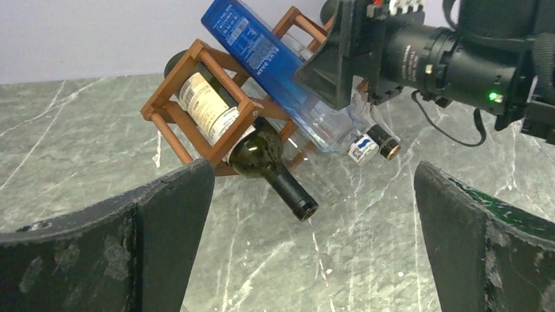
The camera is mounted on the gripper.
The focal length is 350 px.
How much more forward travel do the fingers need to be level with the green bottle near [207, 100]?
About 8.7 in, forward only.
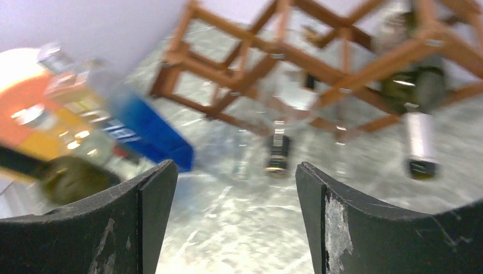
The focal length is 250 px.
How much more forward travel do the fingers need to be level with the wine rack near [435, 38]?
About 5.5 in, forward only.
